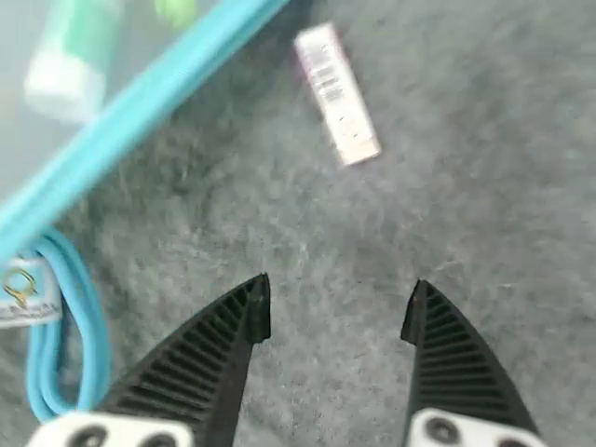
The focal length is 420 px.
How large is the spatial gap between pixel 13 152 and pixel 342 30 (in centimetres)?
15.8

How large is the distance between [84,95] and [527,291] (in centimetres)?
22.9

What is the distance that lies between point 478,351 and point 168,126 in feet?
0.51

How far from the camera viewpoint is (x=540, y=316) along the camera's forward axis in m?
0.21

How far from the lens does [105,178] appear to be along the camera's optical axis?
0.19 metres

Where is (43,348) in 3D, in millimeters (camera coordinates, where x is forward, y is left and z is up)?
(184, 115, -55)

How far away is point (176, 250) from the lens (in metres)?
0.19

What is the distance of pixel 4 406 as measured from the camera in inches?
7.28

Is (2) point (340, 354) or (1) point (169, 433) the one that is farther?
(2) point (340, 354)

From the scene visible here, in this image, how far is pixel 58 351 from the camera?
0.611 ft

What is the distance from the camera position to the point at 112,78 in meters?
0.18

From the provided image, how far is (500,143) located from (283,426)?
0.570 feet

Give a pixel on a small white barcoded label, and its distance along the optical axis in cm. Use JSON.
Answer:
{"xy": [337, 92], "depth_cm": 18.6}

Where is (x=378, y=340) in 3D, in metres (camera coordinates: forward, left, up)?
(0.204, -0.035, -0.056)

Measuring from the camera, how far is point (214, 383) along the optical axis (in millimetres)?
90

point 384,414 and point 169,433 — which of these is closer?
point 169,433

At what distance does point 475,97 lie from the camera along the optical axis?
8.26 inches

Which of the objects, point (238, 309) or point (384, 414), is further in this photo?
point (384, 414)
